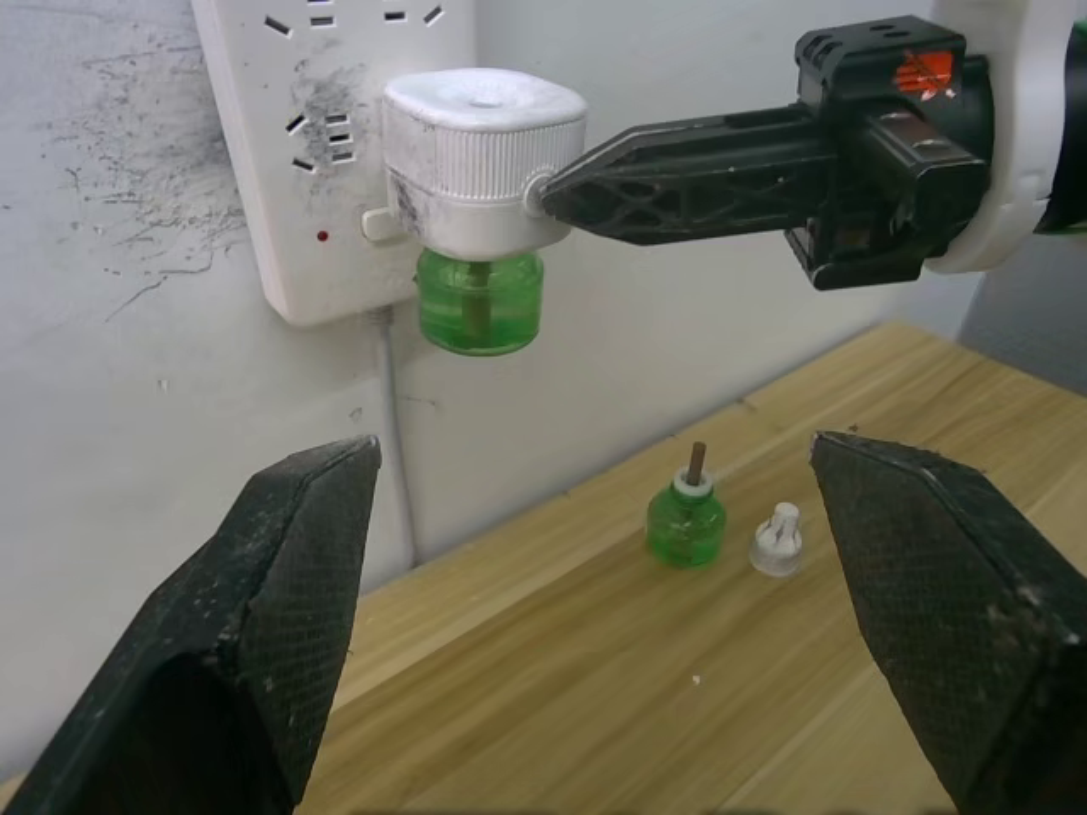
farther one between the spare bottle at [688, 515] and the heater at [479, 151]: The spare bottle
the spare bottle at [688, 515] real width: 4.1 centimetres
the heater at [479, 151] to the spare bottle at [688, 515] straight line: 25.3 centimetres
